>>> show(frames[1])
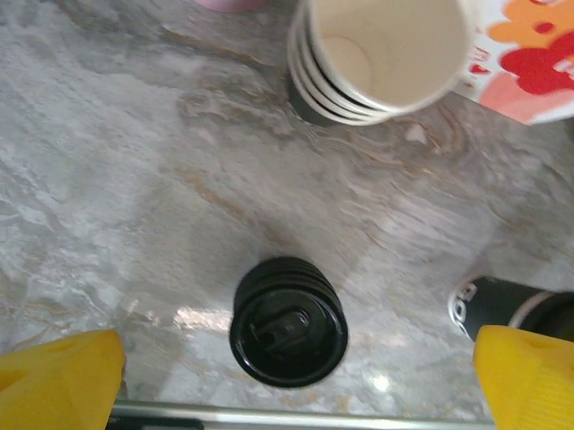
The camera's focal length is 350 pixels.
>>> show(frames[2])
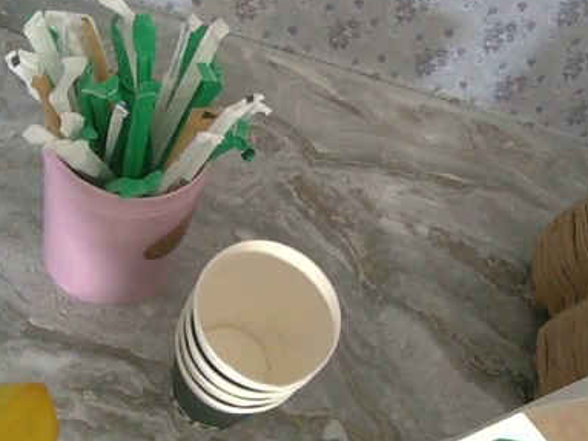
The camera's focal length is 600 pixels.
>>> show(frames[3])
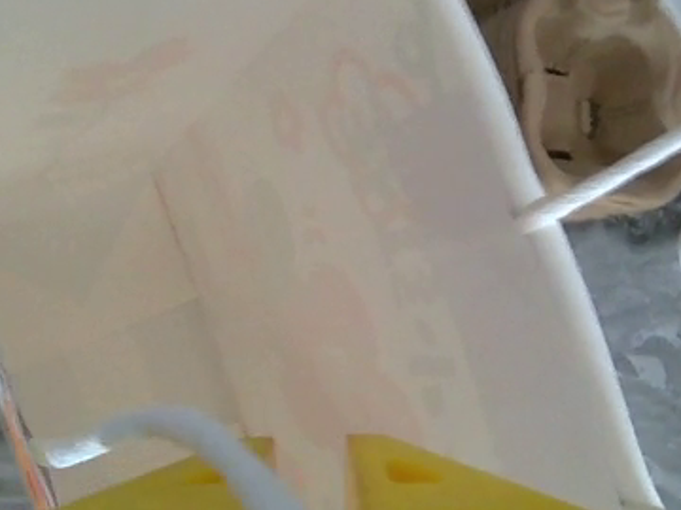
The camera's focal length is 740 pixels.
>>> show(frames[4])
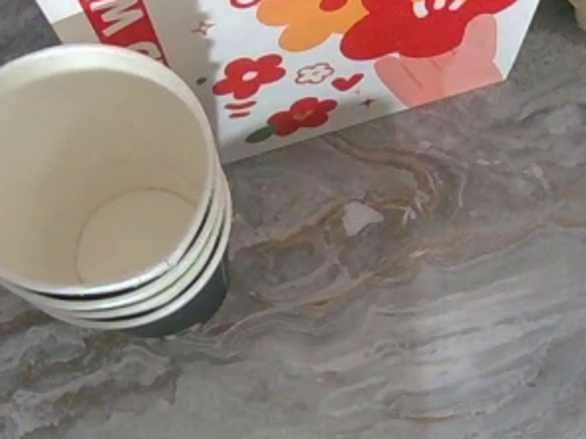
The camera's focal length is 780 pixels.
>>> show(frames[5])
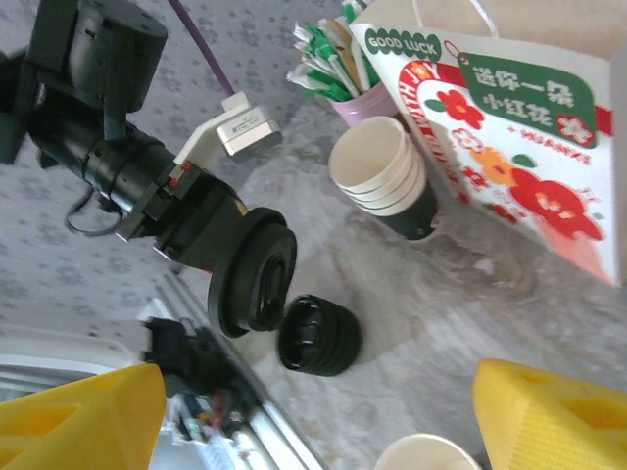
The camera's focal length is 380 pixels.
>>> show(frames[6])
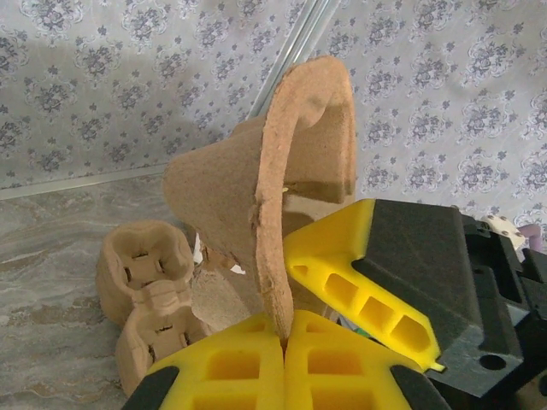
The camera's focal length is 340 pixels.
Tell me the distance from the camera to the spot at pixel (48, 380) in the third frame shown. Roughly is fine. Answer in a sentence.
The spot at pixel (48, 380) in the third frame shown has a depth from the camera of 0.32 m.

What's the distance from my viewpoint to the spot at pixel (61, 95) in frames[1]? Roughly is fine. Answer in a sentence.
The camera sees the spot at pixel (61, 95) in frames[1] at a depth of 0.29 m.

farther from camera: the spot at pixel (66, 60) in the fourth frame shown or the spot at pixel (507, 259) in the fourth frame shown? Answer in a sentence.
Out of the spot at pixel (66, 60) in the fourth frame shown and the spot at pixel (507, 259) in the fourth frame shown, the one further from the camera is the spot at pixel (507, 259) in the fourth frame shown.

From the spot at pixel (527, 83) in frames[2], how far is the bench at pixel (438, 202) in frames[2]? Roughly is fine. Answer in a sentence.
The Euclidean distance from the spot at pixel (527, 83) in frames[2] to the bench at pixel (438, 202) in frames[2] measures 0.23 m.

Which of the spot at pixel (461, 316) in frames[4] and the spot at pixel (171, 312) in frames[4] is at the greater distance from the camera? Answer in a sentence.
Between the spot at pixel (171, 312) in frames[4] and the spot at pixel (461, 316) in frames[4], the one that lies farther from the camera is the spot at pixel (461, 316) in frames[4].

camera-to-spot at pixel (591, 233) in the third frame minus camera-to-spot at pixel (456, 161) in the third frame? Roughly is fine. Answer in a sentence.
The depth of the spot at pixel (591, 233) in the third frame exceeds that of the spot at pixel (456, 161) in the third frame by 0.34 m.

